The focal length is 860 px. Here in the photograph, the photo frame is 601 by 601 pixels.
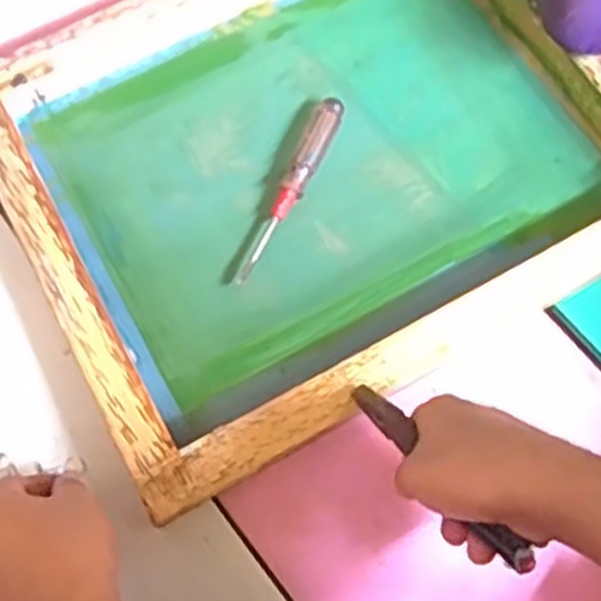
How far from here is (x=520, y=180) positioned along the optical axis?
0.669 m

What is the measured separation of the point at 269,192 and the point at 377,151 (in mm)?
93

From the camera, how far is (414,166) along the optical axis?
26.56 inches

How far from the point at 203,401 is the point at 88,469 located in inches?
3.63

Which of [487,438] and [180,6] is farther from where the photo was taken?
[180,6]

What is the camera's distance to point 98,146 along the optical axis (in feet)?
2.189

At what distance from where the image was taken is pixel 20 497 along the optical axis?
51.0 centimetres

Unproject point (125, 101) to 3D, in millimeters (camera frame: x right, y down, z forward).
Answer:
(-141, -161, 684)

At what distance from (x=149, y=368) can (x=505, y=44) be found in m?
0.387

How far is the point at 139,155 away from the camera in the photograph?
66.8cm

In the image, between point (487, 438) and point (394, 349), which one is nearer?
point (487, 438)

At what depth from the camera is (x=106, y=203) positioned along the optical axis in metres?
0.651

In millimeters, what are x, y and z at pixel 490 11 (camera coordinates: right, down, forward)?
(156, -238, 711)

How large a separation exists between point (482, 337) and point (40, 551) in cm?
33.7

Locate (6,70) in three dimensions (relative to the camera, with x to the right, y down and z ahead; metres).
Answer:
(-0.225, -0.176, 0.641)

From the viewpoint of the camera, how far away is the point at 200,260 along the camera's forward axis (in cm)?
63.7

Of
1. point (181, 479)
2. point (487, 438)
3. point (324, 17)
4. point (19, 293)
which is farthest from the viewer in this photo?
point (324, 17)

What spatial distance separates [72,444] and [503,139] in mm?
399

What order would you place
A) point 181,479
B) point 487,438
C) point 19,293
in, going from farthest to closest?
point 19,293
point 181,479
point 487,438

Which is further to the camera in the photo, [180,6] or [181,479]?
[180,6]

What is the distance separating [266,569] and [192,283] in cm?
20.5

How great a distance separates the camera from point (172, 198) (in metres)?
0.655

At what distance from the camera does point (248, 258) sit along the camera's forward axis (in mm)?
639
